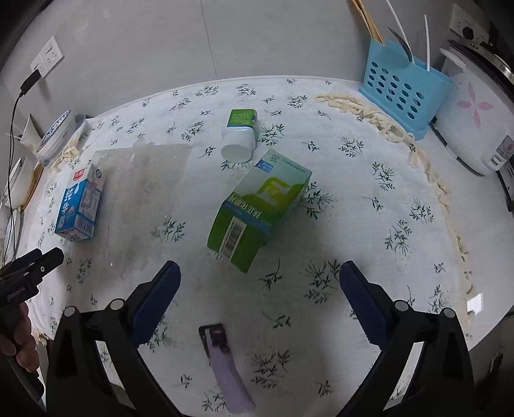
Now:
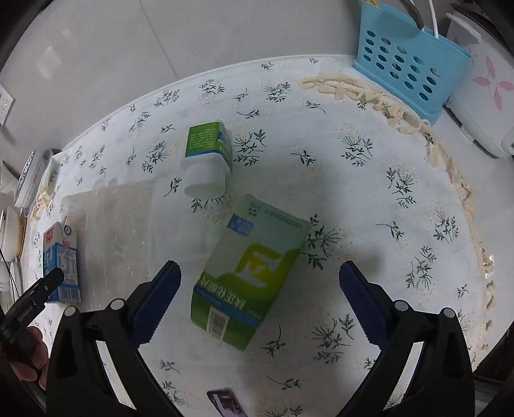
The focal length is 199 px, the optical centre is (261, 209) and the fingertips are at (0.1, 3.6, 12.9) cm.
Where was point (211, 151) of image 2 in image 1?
[247, 126]
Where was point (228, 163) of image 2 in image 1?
[255, 140]
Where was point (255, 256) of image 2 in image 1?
[272, 184]
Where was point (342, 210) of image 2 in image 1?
[335, 183]
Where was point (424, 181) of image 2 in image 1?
[404, 176]
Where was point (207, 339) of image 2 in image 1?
[214, 269]
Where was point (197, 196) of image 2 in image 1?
[229, 157]
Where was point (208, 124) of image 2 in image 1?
[245, 110]
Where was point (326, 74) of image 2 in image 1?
[336, 93]
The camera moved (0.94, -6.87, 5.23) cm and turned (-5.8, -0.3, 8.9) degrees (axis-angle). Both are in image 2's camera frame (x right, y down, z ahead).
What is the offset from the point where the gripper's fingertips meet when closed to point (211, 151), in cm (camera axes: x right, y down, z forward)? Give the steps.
Match in image 1: (247, 126)
Lens distortion: too large to triangulate
Estimated depth ~ 15.9 cm
Right of the camera ~ -4.2 cm
Down from the camera ~ -4.9 cm
From the fingertips = (right, down, depth) - fingertips = (-4.2, -4.9, 15.9) - (0.1, 3.6, 12.9) = (-4.3, -8.5, 3.0) cm
Between the fingers? no
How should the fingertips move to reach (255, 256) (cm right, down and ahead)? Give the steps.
Match in image 1: (272, 184)
Lens distortion: small
Corrected for the turn = (272, 184) rotated by (5.8, 0.3, -8.9) degrees = (268, 162)
Parallax in y = 162 - 256 = -94 px
Pixels from centre = 162 - 209 = -47 px
Depth = (focal length * move down - pixels from centre * move ahead) / parallax = (199 * (-6.87) - (-47) * 5.23) / (-94) = (-1367.13 - (-245.81)) / (-94) = -1121.32 / (-94) = 11.9 cm
Right of the camera = (x - centre x) * depth / focal length = (255 - 261) * 11.9 / 199 = -0.4 cm
Down from the camera = (y - centre y) * depth / focal length = (256 - 209) * 11.9 / 199 = 2.8 cm
From the fingertips = (right, down, depth) - fingertips = (-0.4, 2.8, 11.9) - (0.1, 3.6, 12.9) = (-0.5, -0.8, -1.0) cm
Between the fingers? yes
